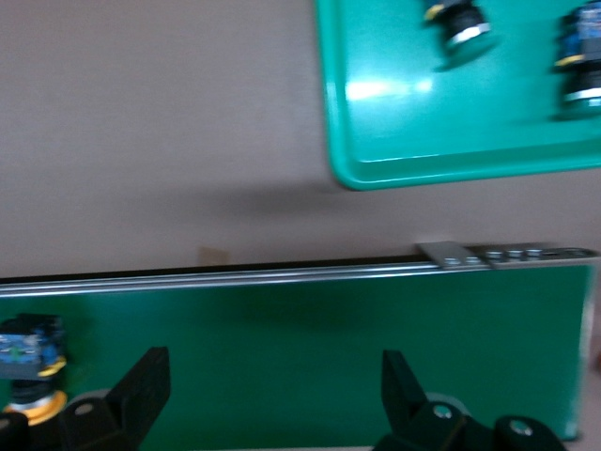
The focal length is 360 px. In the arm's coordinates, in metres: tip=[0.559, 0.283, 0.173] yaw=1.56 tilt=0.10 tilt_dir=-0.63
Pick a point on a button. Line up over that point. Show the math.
Button: pixel (28, 371)
Where the gripper would land: (294, 279)
Error right in the image ~ -0.207 m
Error up in the image ~ -0.071 m
Image right, in the arm's axes = (cos(yaw), sin(yaw)) = (cos(1.56), sin(1.56)) = (0.011, 1.000)
Image up, in the arm's axes = (-sin(yaw), cos(yaw)) = (-1.000, 0.011)
Move = error right * image right + error up * image up = -0.207 * (0.011, 1.000) + (-0.071) * (-1.000, 0.011) = (0.069, -0.208) m
New position = tip + move = (0.559, 0.283) + (0.069, -0.208) = (0.628, 0.075) m
Distance to move = sqrt(0.069**2 + (-0.208)**2) = 0.219 m
Lined up before moving (within 0.02 m)? 0.219 >= 0.02, so no
